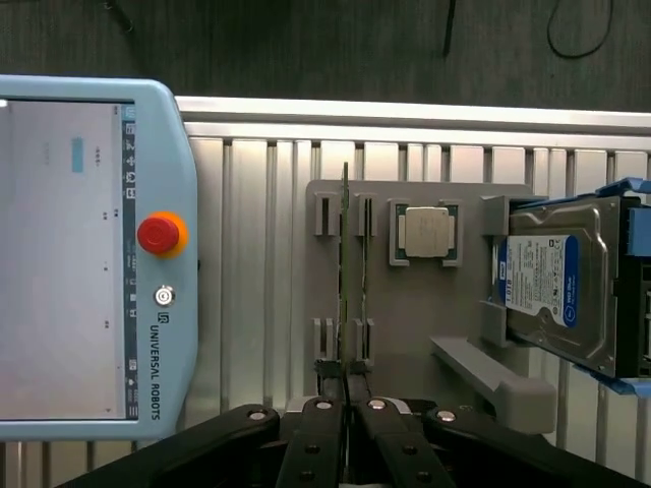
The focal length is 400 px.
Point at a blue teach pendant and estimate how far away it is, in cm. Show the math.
Location: (93, 255)
Opposite edges: (99, 78), (99, 439)
Span in pixels = 439 - 78 = 361 px
Actual span ≈ 29.3 cm
Depth = focal length · actual span / span in pixels = 400 · 29.3 / 361 = 32.5 cm
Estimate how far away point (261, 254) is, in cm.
36.4
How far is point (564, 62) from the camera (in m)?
1.250
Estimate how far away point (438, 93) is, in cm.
122.5
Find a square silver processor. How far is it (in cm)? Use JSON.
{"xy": [424, 232], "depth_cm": 34.8}
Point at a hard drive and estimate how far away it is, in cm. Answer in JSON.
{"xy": [559, 284], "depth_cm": 26.4}
